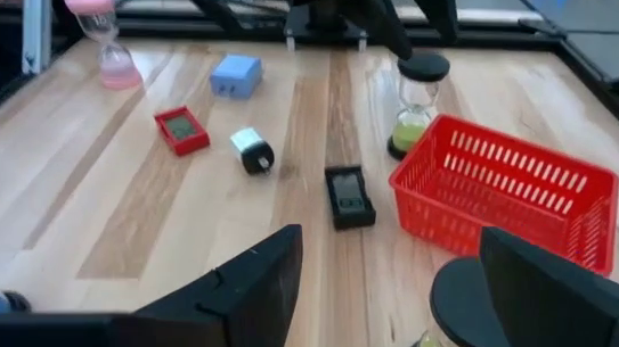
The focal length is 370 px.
(1) For alignment with the green-sand timer at <462, 327>, would you move the gripper left or right?
Solution: right
(2) how far is the green-sand timer at <462, 327> off the gripper line vertically in the hand cam
Solution: Offset is 5.5 cm down.
(3) How far forward of the tool tip is the green-sand timer at <462, 327>, along the tool axis?
Solution: Around 2.5 cm forward.
